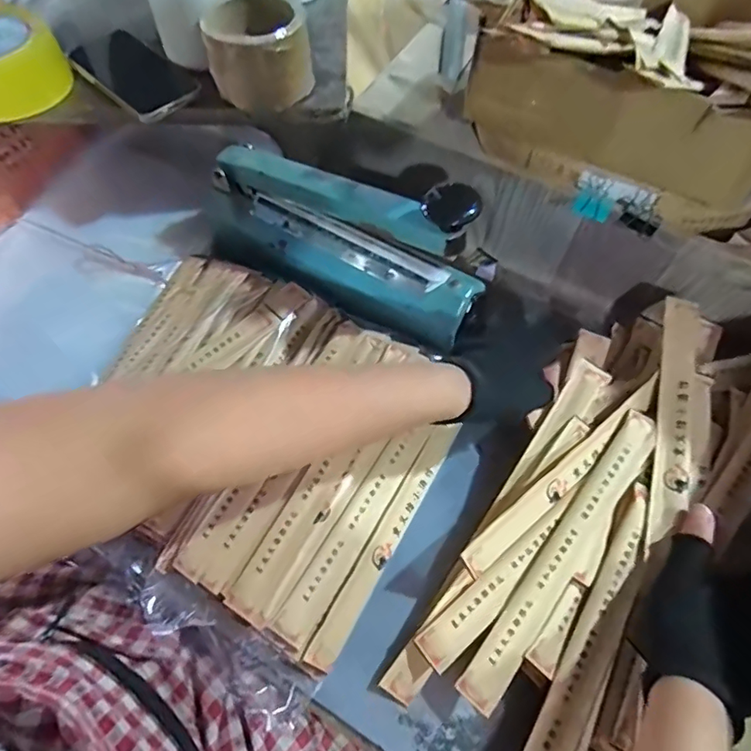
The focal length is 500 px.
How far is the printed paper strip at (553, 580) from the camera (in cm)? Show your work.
Opposite edges: (650, 422), (471, 705)
Physical span ~ 26.1 cm
Apparent span = sqrt((650 - 471)**2 + (705 - 422)**2) = 335 px
Distance from the camera = focal length * physical span / apparent span = 500 * 26.1 / 335 = 39.0 cm
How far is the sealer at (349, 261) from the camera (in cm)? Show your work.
Opposite edges: (213, 171), (482, 294)
Physical span ~ 27.8 cm
Apparent span = sqrt((482 - 213)**2 + (294 - 171)**2) = 296 px
Distance from the camera = focal length * physical span / apparent span = 500 * 27.8 / 296 = 47.0 cm
